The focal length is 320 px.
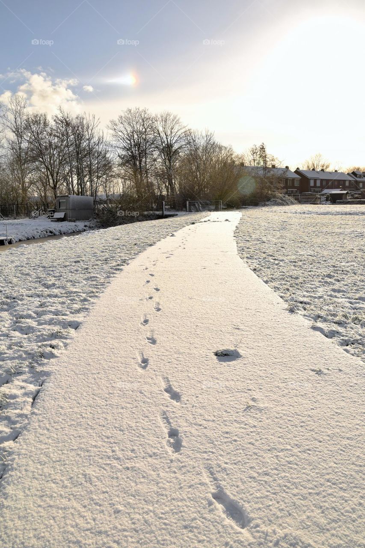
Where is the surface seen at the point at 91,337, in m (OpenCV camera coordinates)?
(-0.99, 0.69, 3.50)

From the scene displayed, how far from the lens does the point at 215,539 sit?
4.65 ft

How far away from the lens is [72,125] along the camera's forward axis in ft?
117

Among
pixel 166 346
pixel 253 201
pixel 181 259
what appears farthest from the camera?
pixel 253 201

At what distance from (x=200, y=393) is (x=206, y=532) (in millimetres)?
1028

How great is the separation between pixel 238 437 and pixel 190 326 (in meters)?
1.75

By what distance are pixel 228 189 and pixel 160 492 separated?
1316 inches

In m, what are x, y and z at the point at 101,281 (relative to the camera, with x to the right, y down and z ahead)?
(-1.47, 0.14, 5.83)

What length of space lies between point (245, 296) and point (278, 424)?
2.64 meters

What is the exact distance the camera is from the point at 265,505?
5.07 feet

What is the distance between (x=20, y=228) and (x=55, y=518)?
78.5 ft

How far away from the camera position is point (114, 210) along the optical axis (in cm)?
2802

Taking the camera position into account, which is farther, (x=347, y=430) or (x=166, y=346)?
(x=166, y=346)

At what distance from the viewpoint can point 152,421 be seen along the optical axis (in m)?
2.14

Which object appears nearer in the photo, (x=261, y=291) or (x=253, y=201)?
(x=261, y=291)

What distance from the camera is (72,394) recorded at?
8.19 ft

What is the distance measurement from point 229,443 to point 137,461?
21.7 inches

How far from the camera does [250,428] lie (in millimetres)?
2041

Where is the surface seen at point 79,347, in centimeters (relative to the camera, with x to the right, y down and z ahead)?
(-105, 75, 327)

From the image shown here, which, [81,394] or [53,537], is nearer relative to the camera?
[53,537]

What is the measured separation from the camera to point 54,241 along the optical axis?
13.0 metres

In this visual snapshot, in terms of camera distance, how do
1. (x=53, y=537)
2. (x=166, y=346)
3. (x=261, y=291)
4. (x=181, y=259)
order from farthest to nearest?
(x=181, y=259), (x=261, y=291), (x=166, y=346), (x=53, y=537)

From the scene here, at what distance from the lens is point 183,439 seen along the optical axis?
1.98 meters
